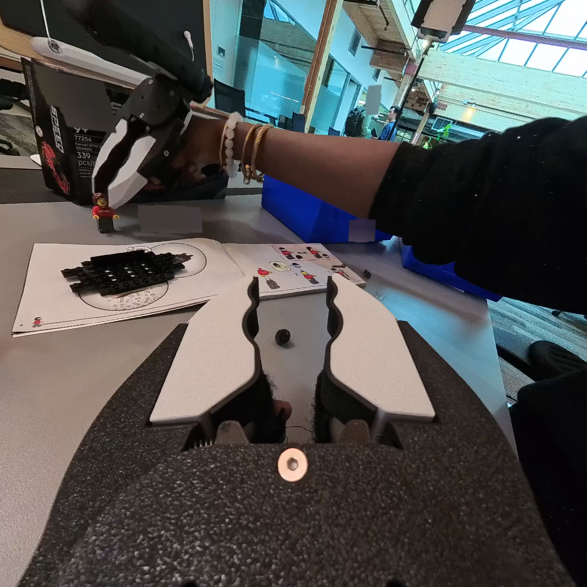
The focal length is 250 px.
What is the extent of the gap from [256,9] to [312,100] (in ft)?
6.08

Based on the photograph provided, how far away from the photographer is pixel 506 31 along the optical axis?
462.6 cm

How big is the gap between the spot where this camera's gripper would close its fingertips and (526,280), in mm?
246

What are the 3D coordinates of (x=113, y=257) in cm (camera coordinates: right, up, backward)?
(-18.1, 3.6, -24.8)

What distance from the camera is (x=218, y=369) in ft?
0.25

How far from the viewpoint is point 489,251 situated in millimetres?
248

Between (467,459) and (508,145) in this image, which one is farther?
(508,145)

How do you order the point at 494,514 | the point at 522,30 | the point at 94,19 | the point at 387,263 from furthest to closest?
the point at 522,30 > the point at 387,263 > the point at 94,19 > the point at 494,514

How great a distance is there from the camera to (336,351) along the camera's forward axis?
0.264ft

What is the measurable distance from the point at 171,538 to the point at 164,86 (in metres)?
0.37

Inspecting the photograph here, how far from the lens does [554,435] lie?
206 millimetres

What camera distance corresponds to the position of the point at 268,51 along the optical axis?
4.54 meters

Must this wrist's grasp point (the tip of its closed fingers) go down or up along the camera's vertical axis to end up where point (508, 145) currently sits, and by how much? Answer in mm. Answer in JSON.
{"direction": "up", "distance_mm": 131}

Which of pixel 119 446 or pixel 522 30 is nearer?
pixel 119 446

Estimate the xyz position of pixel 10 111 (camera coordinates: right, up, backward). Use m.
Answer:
(-3.488, 2.238, -3.033)

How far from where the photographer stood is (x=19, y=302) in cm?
18.7

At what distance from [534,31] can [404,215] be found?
304.96 inches

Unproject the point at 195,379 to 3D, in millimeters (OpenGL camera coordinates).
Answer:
(-29, -25, -72)

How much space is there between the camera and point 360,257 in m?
0.47

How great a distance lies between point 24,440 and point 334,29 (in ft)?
17.83

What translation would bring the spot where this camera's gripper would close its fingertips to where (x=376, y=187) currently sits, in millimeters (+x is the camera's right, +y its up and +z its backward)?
(98, 116, -147)

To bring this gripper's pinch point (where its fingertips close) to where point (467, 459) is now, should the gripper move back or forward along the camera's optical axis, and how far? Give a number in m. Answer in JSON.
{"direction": "back", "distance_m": 0.091}

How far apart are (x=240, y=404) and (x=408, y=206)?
0.955 ft

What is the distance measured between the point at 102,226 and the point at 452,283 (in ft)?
1.86

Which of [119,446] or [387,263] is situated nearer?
[119,446]

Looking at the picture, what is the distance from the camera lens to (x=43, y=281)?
0.687 feet

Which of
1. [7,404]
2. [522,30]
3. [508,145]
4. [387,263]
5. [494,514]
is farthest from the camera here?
[522,30]
